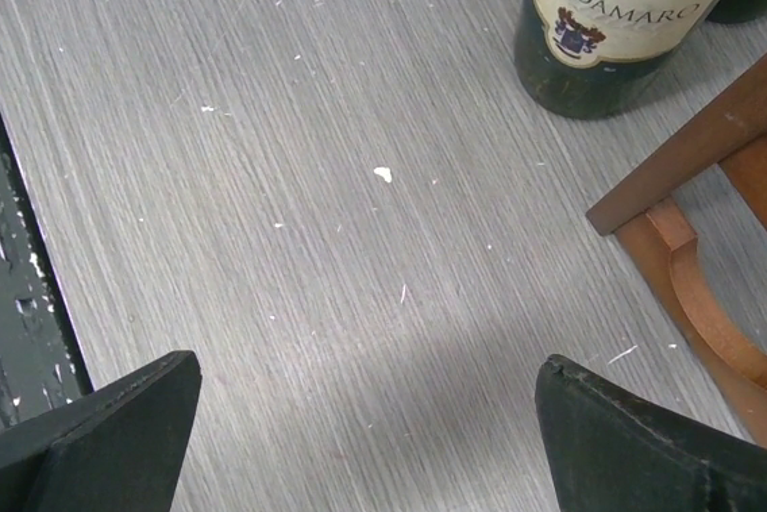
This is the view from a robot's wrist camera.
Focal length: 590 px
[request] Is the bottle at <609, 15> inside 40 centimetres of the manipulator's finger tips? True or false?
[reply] true
